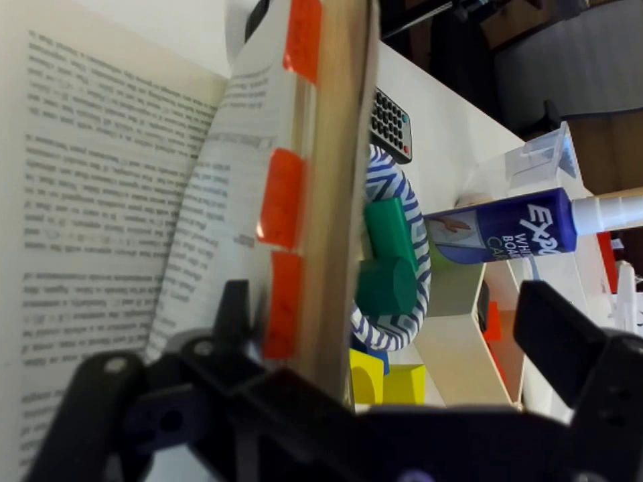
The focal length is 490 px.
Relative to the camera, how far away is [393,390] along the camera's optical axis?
381mm

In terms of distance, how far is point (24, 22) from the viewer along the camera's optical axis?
198 millimetres

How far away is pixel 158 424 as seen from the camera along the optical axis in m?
0.110

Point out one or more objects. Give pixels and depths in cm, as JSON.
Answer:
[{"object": "open page", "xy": [92, 201], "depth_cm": 21.0}]

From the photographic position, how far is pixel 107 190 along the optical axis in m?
0.218

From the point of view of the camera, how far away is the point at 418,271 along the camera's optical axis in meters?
0.406

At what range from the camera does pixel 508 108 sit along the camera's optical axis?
1.799m

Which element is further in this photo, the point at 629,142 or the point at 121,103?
the point at 629,142

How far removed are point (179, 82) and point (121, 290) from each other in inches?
4.76

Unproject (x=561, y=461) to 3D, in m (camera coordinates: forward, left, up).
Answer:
(0.076, -0.036, -0.033)

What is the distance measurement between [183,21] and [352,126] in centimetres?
16.2

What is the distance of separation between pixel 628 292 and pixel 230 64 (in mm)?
608

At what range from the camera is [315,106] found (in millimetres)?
174

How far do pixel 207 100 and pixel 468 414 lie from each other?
23.7 cm

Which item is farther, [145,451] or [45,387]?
[45,387]

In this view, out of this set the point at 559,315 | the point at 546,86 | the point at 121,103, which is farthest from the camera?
the point at 546,86

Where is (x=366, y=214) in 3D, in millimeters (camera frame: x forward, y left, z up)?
(395, -35, 21)

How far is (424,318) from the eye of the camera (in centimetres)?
42.9
